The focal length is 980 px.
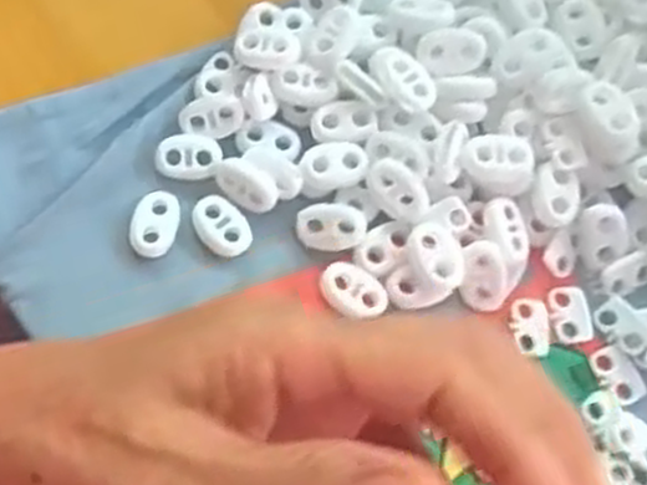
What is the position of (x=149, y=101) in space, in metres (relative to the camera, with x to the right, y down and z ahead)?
(-0.061, -0.050, 0.336)

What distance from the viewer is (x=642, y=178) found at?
0.336m

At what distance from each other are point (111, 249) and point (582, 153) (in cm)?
15.9

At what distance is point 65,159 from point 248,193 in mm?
65

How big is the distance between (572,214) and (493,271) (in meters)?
0.032

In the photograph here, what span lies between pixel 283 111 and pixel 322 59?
0.073 feet

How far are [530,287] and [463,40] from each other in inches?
3.37

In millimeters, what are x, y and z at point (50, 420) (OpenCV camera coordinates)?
(-62, 40, 215)

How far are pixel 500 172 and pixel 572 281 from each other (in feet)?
0.144

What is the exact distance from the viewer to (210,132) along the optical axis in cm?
33.3

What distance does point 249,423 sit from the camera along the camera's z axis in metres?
0.215

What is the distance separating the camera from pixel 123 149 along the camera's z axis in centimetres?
32.9

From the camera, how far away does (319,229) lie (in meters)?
0.328

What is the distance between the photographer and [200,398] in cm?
21.4

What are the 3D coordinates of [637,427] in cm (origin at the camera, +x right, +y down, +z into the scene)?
(9.5, 5.7, 32.5)

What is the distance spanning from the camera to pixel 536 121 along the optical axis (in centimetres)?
33.9

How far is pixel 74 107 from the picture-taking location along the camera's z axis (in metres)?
0.333

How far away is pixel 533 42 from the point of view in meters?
0.338
